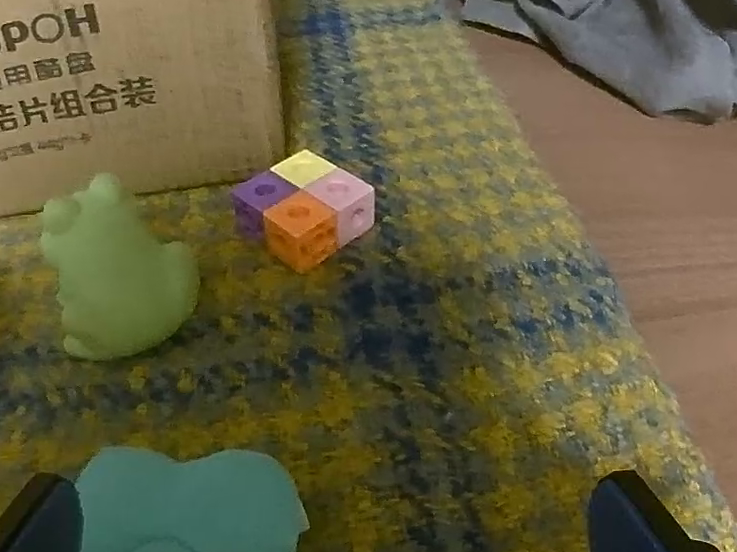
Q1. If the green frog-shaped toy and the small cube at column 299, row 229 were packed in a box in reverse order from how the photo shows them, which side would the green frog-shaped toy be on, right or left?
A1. right

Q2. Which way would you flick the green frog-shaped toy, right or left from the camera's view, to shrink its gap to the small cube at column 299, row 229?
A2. right

